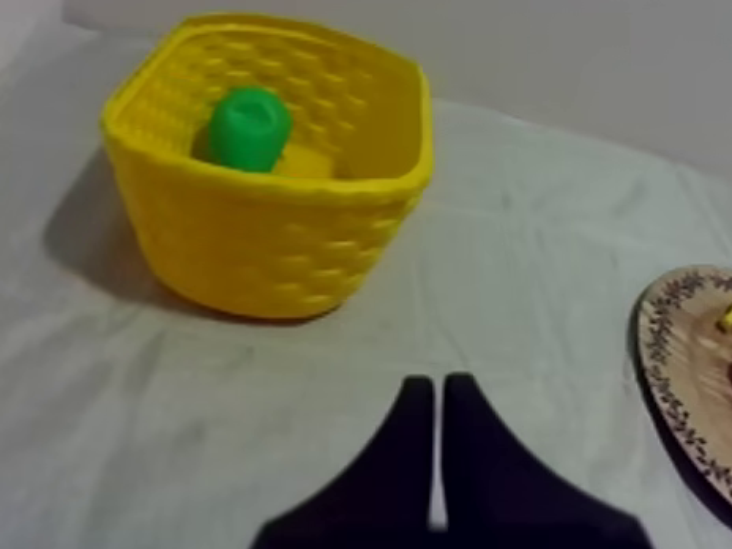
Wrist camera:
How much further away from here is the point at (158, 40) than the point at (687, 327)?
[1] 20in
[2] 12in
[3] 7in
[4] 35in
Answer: [3]
